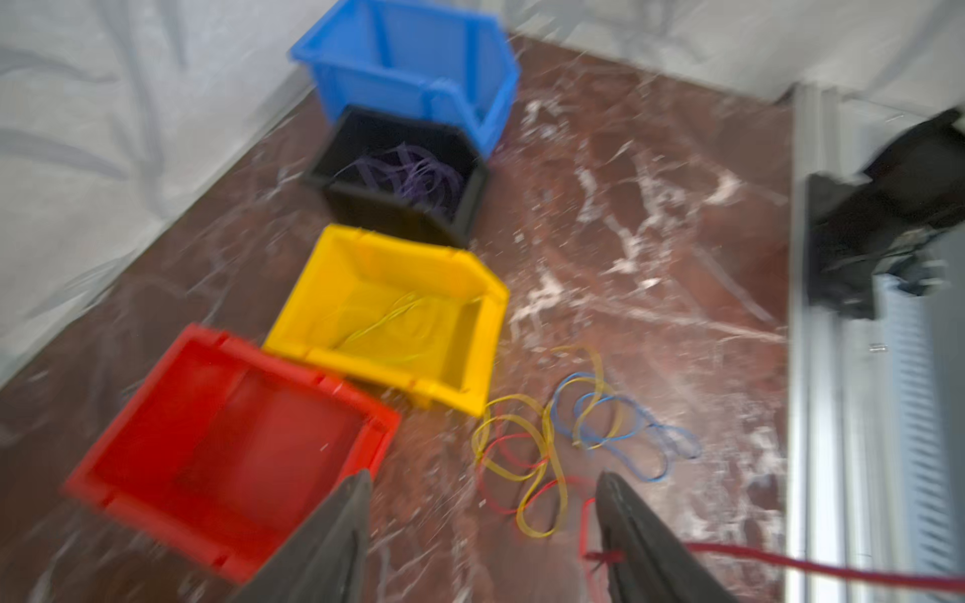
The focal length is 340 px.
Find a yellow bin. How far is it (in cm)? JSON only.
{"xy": [393, 310], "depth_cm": 36.8}
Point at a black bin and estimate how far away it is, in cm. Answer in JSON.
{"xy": [370, 130], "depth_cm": 41.0}
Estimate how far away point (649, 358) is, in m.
0.351
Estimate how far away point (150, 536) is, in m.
0.279
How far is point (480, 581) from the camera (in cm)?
26.8
